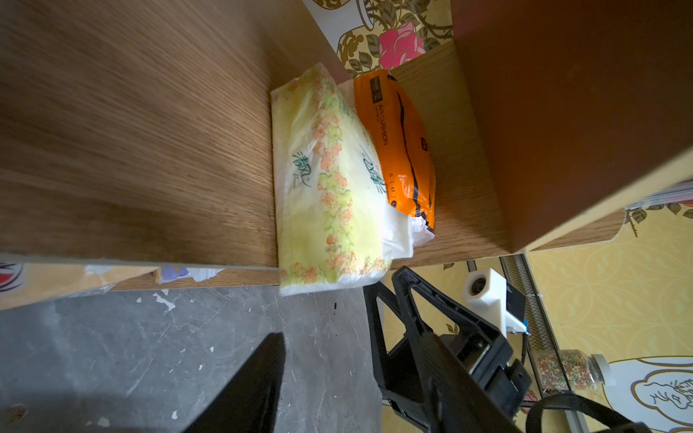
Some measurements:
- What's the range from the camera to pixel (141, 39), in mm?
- Approximately 103mm
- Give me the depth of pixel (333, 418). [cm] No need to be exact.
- Approximately 43cm
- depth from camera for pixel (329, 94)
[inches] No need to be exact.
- Approximately 6in
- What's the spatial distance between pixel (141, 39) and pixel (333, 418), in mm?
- Approximately 529mm
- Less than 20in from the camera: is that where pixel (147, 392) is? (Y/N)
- Y
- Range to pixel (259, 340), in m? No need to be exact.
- Approximately 0.32m
